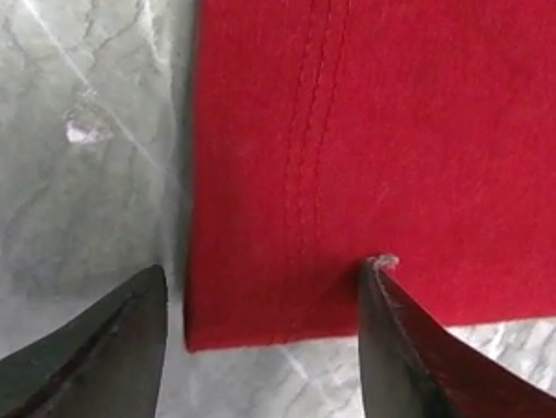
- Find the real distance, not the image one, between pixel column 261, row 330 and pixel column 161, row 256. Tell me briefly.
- Around 1.1 inches.
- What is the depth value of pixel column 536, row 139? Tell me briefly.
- 6.1 inches from the camera.
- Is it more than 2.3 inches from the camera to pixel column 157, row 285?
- yes
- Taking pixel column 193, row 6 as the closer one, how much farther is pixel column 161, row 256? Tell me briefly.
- About 0.8 inches.
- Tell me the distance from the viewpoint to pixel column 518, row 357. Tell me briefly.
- It's 7.3 inches away.
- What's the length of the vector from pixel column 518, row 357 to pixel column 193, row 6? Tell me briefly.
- 4.8 inches or so.
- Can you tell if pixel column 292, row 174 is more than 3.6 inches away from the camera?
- yes
